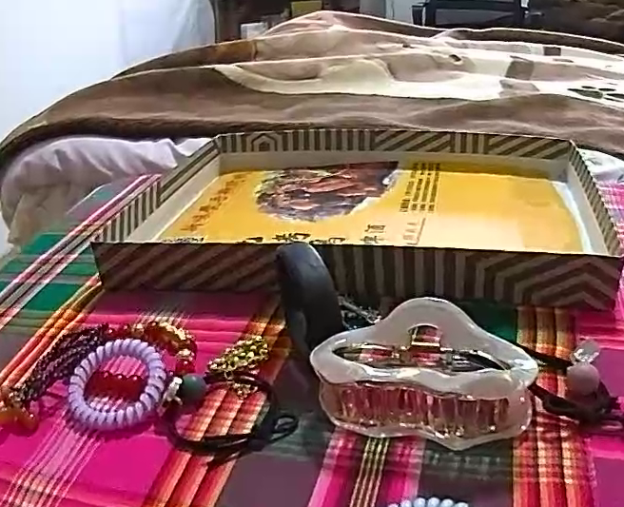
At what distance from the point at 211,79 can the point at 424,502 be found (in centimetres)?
93.5

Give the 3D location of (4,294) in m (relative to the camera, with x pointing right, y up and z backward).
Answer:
(-0.235, -0.019, -0.401)

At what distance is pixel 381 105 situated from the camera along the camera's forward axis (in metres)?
0.94

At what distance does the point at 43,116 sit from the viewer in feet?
2.96

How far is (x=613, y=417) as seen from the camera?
0.22 meters

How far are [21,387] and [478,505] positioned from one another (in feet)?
0.79

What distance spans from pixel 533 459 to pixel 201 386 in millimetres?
152

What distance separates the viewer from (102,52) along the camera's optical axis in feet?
6.38

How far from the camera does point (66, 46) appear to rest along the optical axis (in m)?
1.76

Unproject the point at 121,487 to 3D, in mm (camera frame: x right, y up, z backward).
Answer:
(-84, -93, -223)

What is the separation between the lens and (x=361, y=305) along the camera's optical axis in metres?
0.33

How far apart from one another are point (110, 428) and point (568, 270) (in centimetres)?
24.6

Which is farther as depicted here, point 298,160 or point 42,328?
point 298,160

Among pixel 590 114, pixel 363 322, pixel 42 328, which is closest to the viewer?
pixel 363 322

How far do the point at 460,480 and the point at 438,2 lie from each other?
2.76 m

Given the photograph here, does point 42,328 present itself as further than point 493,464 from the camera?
Yes

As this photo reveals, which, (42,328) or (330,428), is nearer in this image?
(330,428)

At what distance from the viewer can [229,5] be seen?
2643 millimetres

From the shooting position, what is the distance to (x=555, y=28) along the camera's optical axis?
2.22 m

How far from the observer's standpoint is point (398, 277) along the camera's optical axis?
322 millimetres

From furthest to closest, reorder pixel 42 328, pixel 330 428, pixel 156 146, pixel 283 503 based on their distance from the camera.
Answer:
pixel 156 146 → pixel 42 328 → pixel 330 428 → pixel 283 503

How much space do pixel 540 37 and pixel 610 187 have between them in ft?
5.22

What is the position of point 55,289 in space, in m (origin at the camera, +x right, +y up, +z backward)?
(-0.185, -0.018, -0.393)
